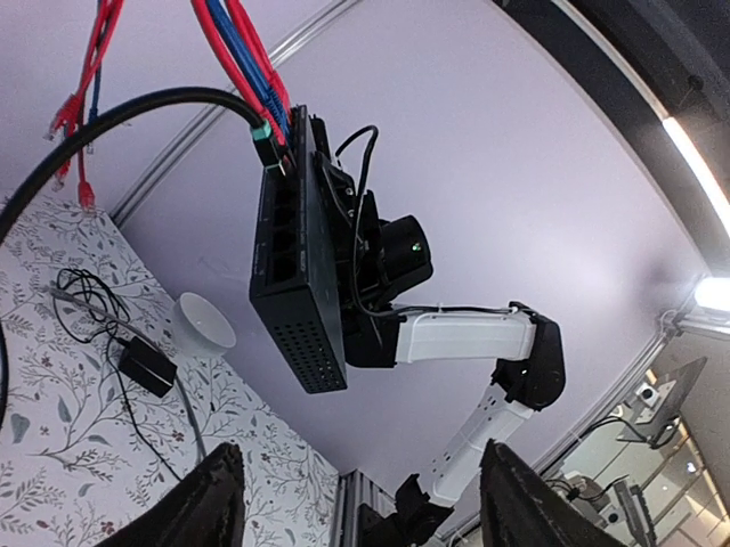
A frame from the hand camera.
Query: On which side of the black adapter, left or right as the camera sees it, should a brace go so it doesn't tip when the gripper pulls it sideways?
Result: Right
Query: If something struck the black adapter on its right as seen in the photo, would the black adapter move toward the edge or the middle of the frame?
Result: The edge
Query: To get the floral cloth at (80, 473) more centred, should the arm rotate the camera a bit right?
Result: No
